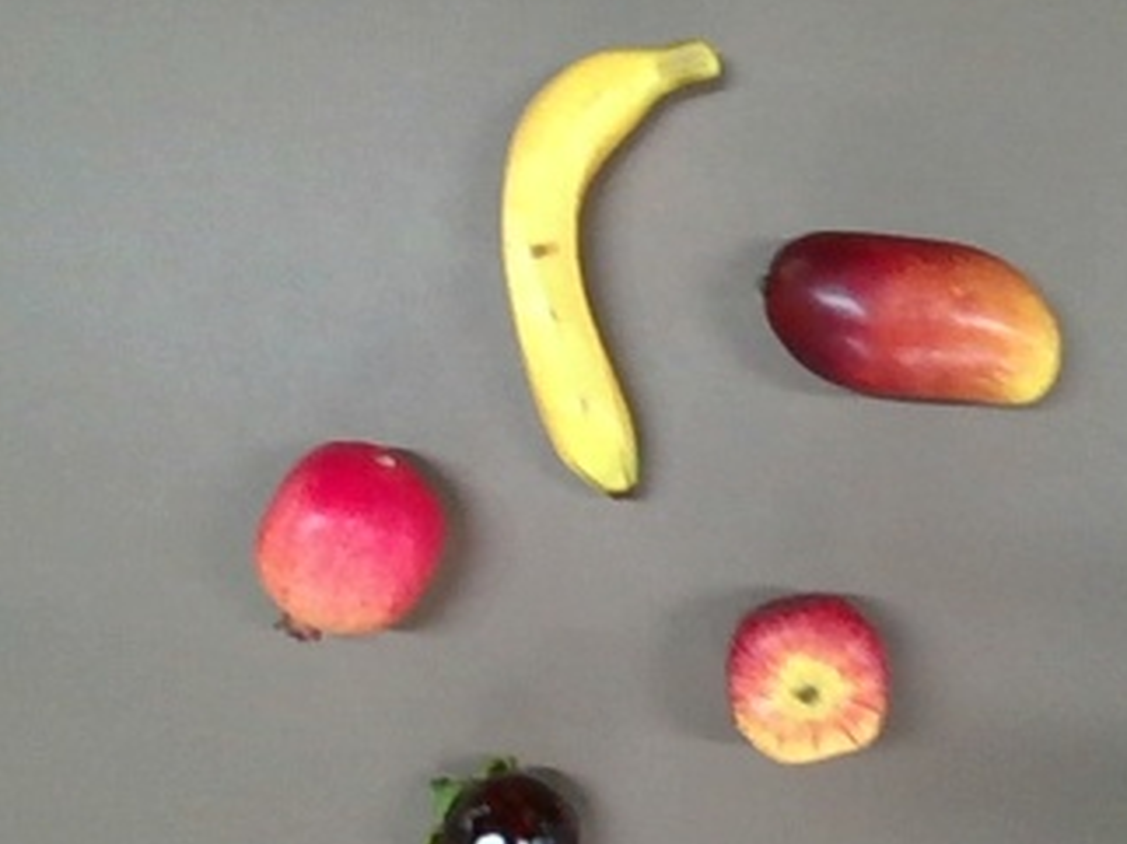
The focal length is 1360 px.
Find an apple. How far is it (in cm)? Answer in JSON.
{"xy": [806, 681], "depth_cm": 53.1}
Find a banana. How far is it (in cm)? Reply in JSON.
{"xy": [561, 267], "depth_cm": 55.6}
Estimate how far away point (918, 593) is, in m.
0.593
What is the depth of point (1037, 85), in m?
0.574
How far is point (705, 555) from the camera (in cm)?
59.8
